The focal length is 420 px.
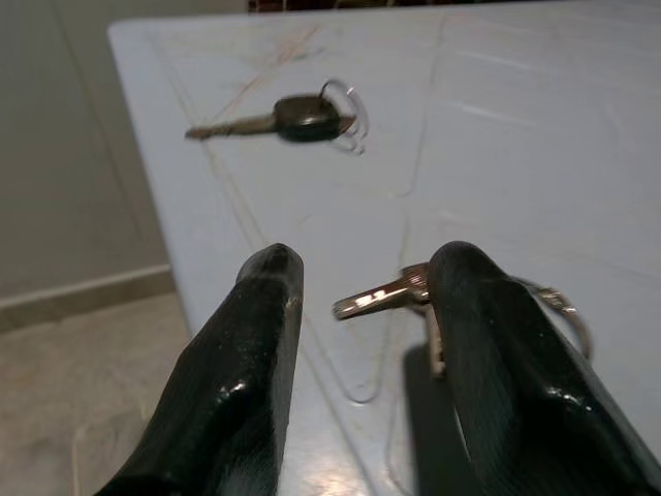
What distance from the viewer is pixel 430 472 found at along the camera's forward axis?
9.4 centimetres

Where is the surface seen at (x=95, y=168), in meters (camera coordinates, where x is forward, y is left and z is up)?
(0.794, 0.449, 0.135)

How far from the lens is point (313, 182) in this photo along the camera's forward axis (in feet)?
0.583

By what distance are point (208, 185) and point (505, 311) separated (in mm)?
134

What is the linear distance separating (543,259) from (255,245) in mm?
105

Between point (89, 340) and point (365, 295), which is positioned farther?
point (89, 340)

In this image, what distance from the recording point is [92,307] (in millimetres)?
931

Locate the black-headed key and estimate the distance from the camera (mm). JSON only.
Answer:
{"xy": [300, 117], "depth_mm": 205}

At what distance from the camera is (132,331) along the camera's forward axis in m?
0.914

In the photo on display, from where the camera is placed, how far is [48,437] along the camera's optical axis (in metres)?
0.775

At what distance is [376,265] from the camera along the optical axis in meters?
0.143

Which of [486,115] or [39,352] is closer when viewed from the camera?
[486,115]

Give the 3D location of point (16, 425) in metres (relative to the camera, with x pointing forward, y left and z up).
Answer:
(0.787, 0.596, -0.353)

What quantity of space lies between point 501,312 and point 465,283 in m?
0.016

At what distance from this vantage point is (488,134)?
225 mm

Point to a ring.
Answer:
(560,300)

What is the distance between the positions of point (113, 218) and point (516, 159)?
2.736 feet

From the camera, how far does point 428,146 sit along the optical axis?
209mm

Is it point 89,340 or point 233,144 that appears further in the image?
point 89,340
